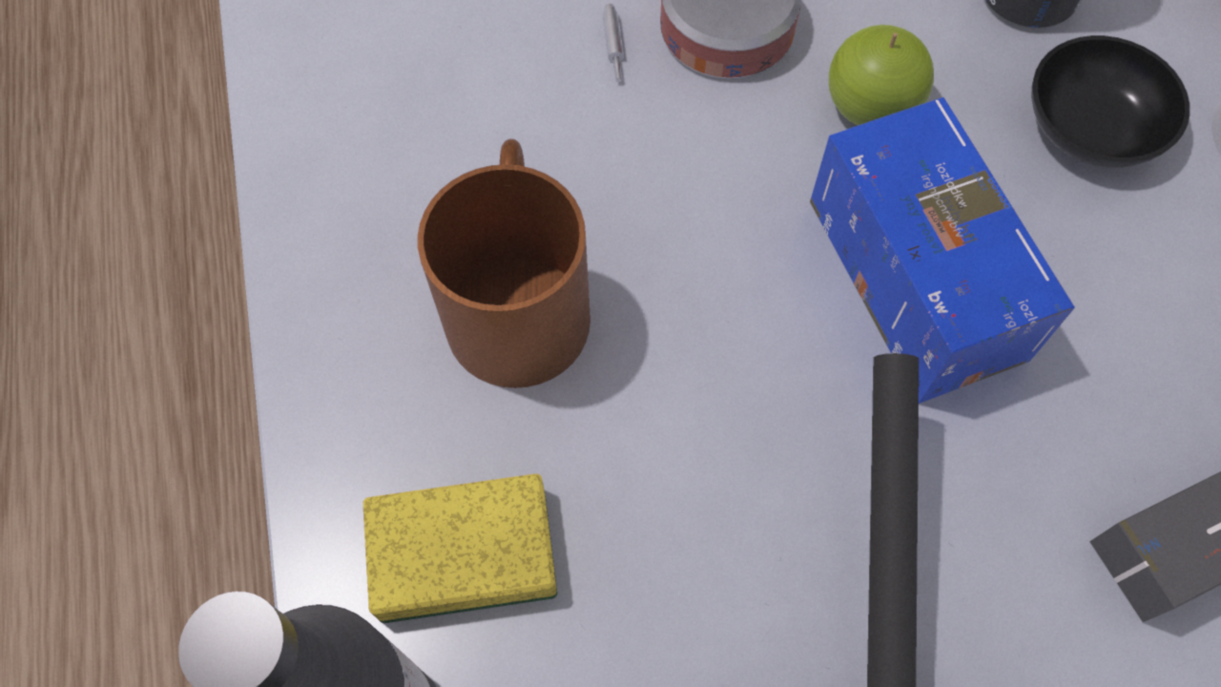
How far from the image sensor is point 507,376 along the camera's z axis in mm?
590

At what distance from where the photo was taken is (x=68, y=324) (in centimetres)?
153.4

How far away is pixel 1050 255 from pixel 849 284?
4.65 inches

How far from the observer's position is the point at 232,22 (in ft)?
2.330

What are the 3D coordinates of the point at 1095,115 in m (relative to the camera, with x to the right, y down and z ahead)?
(0.292, -0.137, 0.671)

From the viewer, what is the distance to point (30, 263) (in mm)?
1574

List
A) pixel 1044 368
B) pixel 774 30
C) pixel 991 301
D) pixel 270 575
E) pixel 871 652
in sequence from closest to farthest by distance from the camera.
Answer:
1. pixel 871 652
2. pixel 991 301
3. pixel 1044 368
4. pixel 774 30
5. pixel 270 575

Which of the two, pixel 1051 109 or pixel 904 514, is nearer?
pixel 904 514

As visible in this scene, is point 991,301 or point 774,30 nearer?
point 991,301

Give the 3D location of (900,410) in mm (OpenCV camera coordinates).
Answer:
(136, 32, 522)

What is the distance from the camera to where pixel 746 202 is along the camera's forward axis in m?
0.652

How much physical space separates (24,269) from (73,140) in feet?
0.719

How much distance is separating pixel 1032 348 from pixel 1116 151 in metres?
0.159

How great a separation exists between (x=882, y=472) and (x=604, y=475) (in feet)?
0.479

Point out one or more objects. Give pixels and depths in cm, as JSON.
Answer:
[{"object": "box", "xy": [936, 248], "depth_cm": 56.0}, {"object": "mug", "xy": [507, 260], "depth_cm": 63.2}]

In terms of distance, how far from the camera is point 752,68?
26.69 inches

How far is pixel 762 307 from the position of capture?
624 millimetres

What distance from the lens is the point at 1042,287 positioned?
55.1 cm
